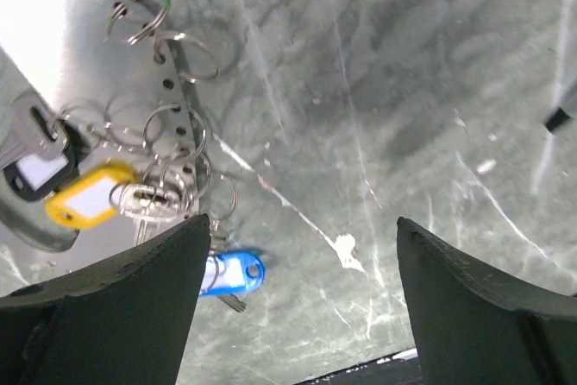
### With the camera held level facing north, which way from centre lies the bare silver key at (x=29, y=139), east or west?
West

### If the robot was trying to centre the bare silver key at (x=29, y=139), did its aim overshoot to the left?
No

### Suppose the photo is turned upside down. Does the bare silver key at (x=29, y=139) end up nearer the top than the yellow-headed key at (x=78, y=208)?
No

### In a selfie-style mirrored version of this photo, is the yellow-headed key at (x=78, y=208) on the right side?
Yes

